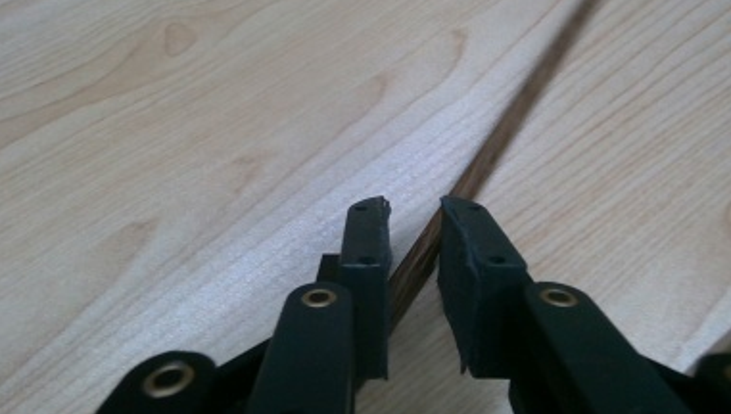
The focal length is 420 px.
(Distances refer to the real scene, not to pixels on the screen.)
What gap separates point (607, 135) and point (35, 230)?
0.17m

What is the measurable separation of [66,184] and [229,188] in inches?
1.94

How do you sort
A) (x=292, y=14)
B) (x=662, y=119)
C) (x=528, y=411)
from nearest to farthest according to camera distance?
1. (x=528, y=411)
2. (x=662, y=119)
3. (x=292, y=14)

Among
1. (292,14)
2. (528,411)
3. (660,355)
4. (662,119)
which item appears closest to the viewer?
(528,411)

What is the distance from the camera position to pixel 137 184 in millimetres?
124

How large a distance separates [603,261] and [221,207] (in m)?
0.11

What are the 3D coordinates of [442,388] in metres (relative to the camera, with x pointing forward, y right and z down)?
(0.100, 0.019, 0.044)

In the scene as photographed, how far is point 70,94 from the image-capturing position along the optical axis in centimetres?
13.7

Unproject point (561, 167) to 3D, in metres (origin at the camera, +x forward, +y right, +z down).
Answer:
(0.122, 0.058, -0.012)

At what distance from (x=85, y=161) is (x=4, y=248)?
0.103 ft

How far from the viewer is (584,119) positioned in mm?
128

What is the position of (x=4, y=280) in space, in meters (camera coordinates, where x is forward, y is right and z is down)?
(0.113, -0.098, 0.020)

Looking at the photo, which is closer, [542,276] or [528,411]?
[528,411]

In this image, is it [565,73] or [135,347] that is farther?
[565,73]

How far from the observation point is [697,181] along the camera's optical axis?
0.389ft

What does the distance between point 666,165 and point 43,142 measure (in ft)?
0.62

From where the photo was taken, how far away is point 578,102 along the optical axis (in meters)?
0.13

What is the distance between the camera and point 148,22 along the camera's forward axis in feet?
0.49

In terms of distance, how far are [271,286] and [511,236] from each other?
0.218ft

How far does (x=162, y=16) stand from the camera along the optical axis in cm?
15.0

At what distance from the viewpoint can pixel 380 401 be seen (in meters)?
0.10

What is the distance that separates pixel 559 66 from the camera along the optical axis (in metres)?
0.14

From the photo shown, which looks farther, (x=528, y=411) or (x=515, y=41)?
(x=515, y=41)
